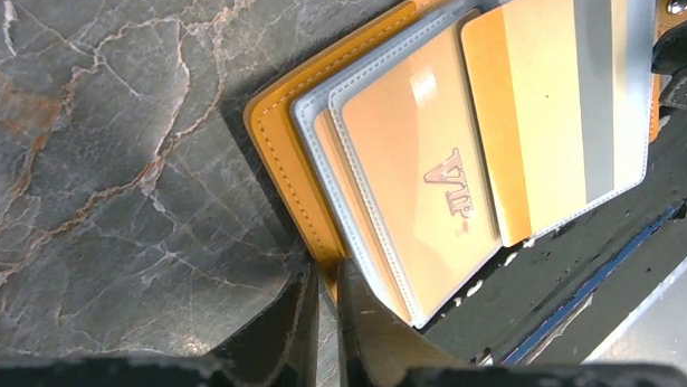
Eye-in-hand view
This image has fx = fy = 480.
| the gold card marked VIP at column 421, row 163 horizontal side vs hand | Right |
